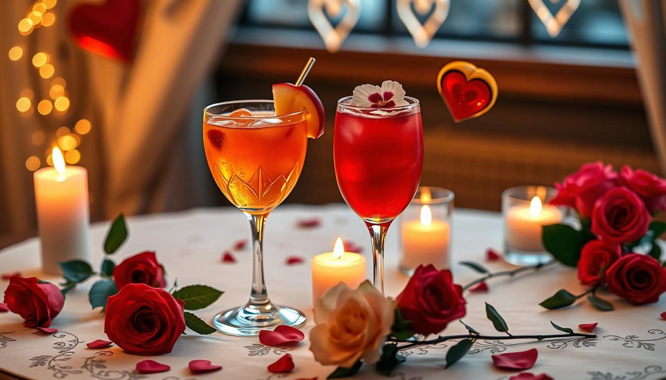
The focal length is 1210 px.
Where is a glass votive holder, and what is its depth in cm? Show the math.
Position in the image: (426, 229)
Opposite edges: (411, 275), (436, 187)
Size in pixels = sqrt((436 - 411)**2 + (275 - 187)**2) = 91 px
Real size ~ 9.5 cm
Distance = focal length * real size / size in pixels = 1210 * 9.5 / 91 = 126.3 cm
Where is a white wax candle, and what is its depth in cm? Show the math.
Position in the image: (63, 214)
Opposite edges: (58, 150), (61, 273)
Size in pixels = sqrt((61 - 58)**2 + (273 - 150)**2) = 123 px
Real size ~ 12.8 cm
Distance = focal length * real size / size in pixels = 1210 * 12.8 / 123 = 125.9 cm
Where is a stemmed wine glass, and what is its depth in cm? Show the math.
Position in the image: (378, 166)
Opposite edges: (377, 108), (382, 292)
Size in pixels = sqrt((382 - 377)**2 + (292 - 108)**2) = 184 px
Real size ~ 15.9 cm
Distance = focal length * real size / size in pixels = 1210 * 15.9 / 184 = 104.6 cm
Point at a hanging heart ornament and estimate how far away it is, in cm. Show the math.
Position in the image: (466, 90)
Opposite edges: (441, 68), (489, 110)
Size in pixels = sqrt((489 - 441)**2 + (110 - 68)**2) = 64 px
Real size ~ 5.7 cm
Distance = focal length * real size / size in pixels = 1210 * 5.7 / 64 = 107.8 cm
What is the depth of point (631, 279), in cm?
113.2
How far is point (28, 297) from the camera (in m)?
1.09
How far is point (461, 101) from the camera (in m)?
1.08
